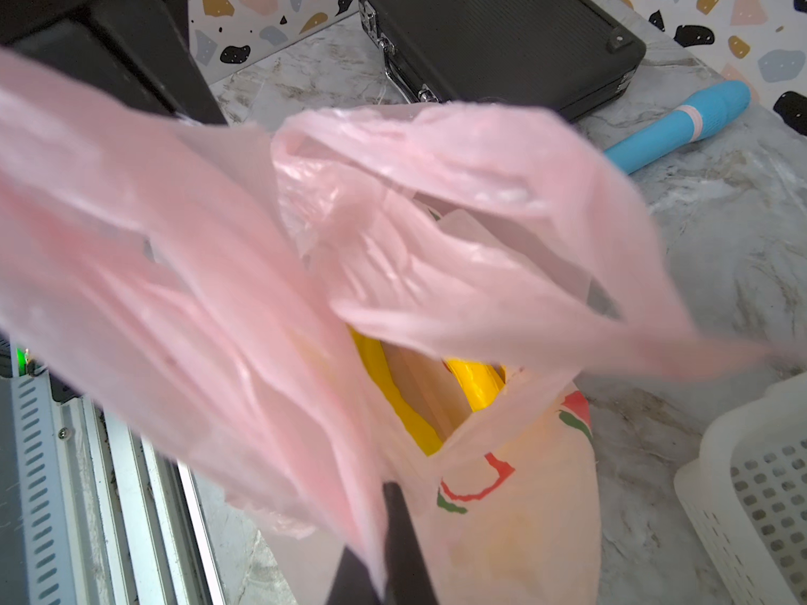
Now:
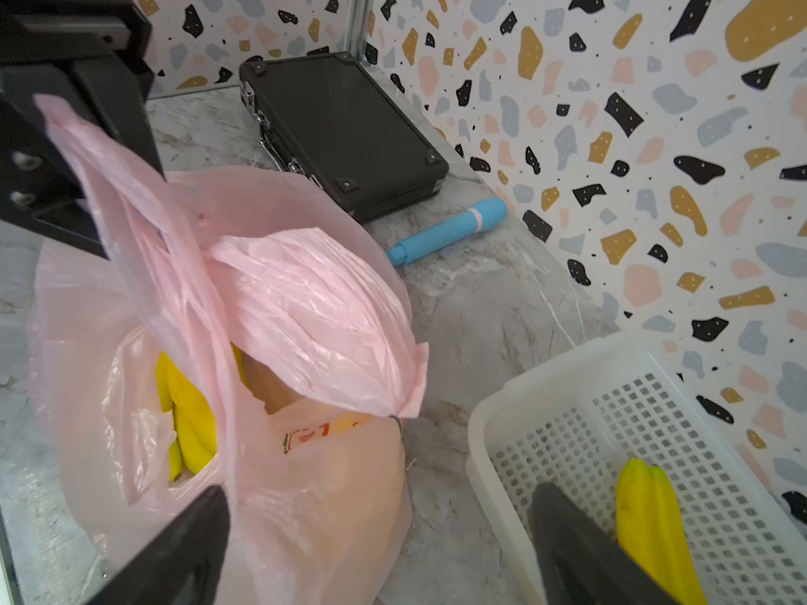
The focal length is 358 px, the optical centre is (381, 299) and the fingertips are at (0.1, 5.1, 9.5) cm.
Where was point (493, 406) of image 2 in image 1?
[746, 423]
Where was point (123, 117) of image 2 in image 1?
[165, 64]
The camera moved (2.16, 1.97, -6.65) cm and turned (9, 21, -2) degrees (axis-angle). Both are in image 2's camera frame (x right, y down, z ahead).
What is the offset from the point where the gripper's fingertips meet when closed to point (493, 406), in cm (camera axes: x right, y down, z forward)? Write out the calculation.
In image 1: (746, 423)
Lens distortion: small
Corrected for the turn = (746, 423) rotated by (-9, -21, 2) degrees = (553, 460)
Parallax in x = 553 − 493 = 60 px
Pixels from centre = 553 − 381 = 172 px
Depth = (focal length × move right − pixels from centre × move ahead) / parallax = (358 × 2.16 − 172 × (-6.65)) / 60 = (773.28 − (-1143.8)) / 60 = 1917.08 / 60 = 32.0 cm
Right of the camera ≈ 10.0 cm
Down from the camera ≈ 9.0 cm
From the fingertips = (right, down, depth) − fingertips = (10.0, 9.0, 32.0) − (0.1, 5.1, 9.5) = (9.9, 3.9, 22.5) cm
Between the fingers? no
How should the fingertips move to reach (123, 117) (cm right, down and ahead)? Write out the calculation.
In image 1: (165, 64)
Lens distortion: small
Corrected for the turn = (165, 64) rotated by (-9, -21, 2) degrees = (-24, 61)
Parallax in x = -24 − 123 = -147 px
Pixels from centre = -24 − 381 = -405 px
Depth = (focal length × move right − pixels from centre × move ahead) / parallax = (358 × 2.16 − (-405) × (-6.65)) / (-147) = (773.28 − 2693.25) / (-147) = -1919.97 / (-147) = 13.1 cm
Right of the camera ≈ -9.4 cm
Down from the camera ≈ -6.2 cm
From the fingertips = (right, down, depth) − fingertips = (-9.4, -6.2, 13.1) − (0.1, 5.1, 9.5) = (-9.5, -11.3, 3.6) cm
Between the fingers? no
